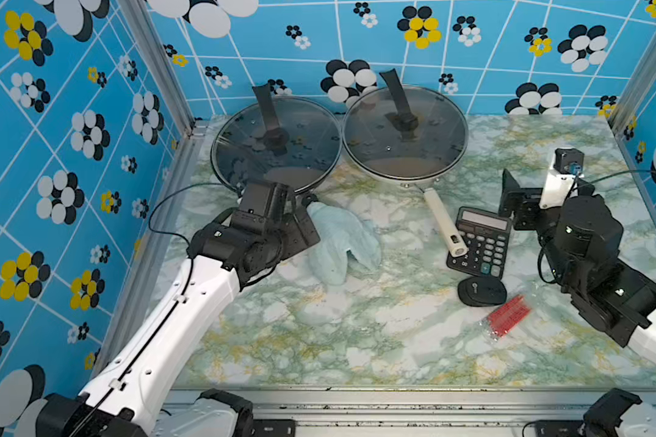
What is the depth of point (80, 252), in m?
0.857
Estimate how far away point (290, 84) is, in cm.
116.6
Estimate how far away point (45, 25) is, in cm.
74.6
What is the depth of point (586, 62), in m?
1.118
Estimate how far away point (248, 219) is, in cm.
60.9
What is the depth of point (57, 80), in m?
0.787
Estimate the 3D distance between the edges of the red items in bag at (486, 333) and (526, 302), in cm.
10.4
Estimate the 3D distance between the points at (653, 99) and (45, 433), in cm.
127.9
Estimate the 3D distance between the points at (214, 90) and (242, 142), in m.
0.155
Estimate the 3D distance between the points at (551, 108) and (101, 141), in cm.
109.1
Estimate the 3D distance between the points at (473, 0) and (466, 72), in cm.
20.0
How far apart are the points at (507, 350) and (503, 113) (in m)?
0.636
